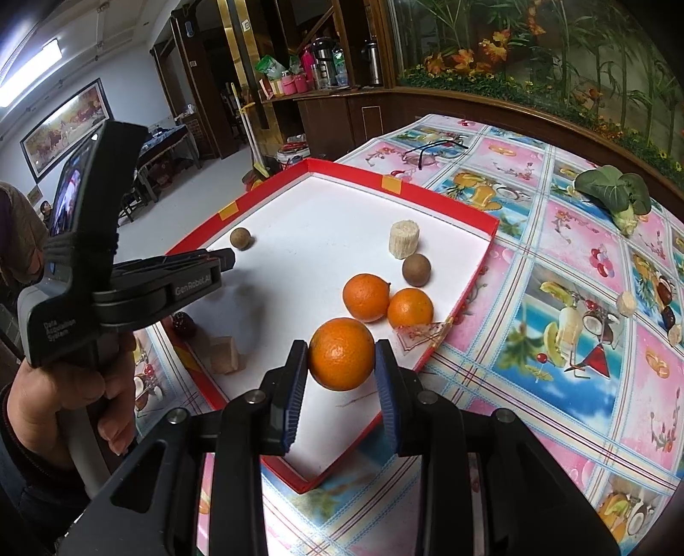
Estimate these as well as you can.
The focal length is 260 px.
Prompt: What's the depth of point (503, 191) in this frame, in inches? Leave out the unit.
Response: 11.1

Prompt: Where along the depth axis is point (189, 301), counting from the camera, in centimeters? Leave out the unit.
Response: 11.2

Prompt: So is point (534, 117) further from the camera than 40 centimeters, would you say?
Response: Yep.

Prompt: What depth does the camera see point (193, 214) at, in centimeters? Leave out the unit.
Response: 208.4

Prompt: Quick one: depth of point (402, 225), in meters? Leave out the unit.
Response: 0.212

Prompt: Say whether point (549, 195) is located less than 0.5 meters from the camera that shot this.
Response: Yep.

